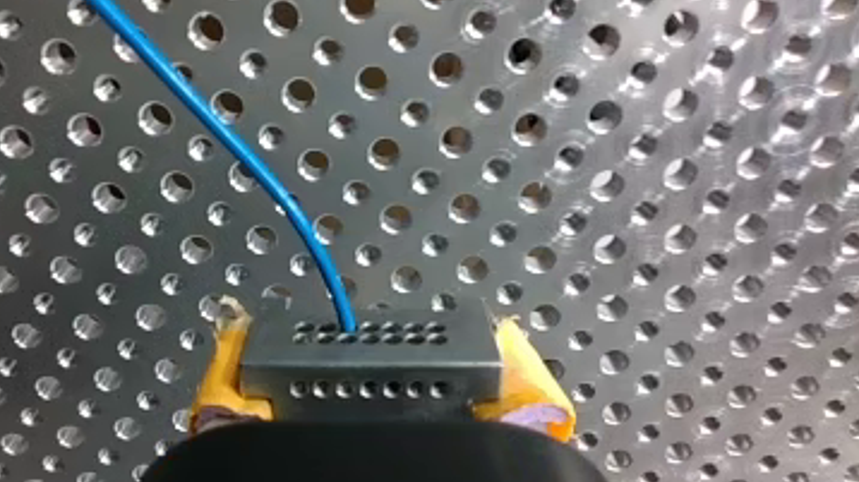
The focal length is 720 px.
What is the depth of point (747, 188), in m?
0.205
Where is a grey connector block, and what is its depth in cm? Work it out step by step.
Location: (409, 368)
Edge pixels: (243, 364), (499, 359)
Size in the image = √((499 − 243)² + (364 − 359)²) = 256 px
Real size ≈ 4.2 cm
Distance = focal length × real size / size in the image = 720 × 4.2 / 256 = 11.8 cm
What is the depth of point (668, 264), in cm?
21.5
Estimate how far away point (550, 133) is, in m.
0.198
